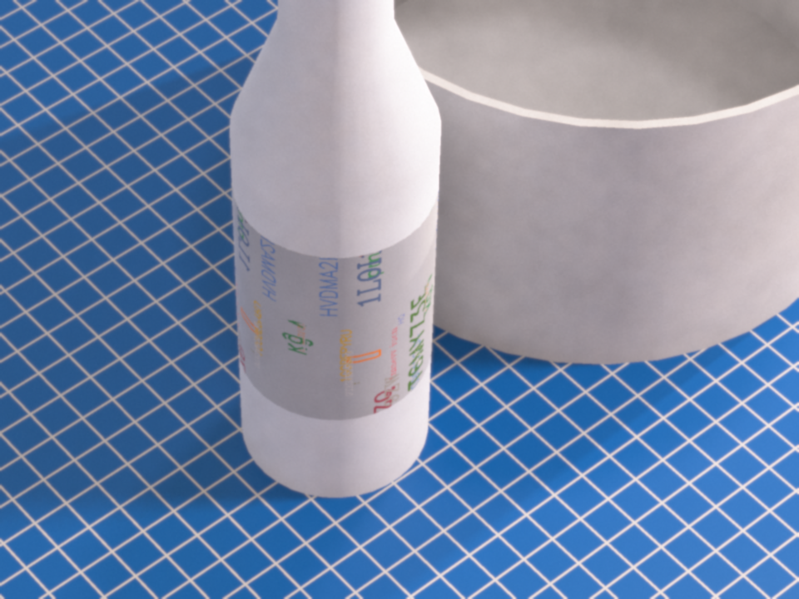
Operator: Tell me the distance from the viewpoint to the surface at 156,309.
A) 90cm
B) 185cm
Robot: A) 90cm
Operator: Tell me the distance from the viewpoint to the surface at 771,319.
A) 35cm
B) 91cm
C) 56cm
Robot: B) 91cm
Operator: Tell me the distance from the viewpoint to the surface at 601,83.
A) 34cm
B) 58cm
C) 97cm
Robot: C) 97cm
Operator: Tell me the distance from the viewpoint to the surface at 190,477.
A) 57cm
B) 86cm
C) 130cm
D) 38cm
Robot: B) 86cm
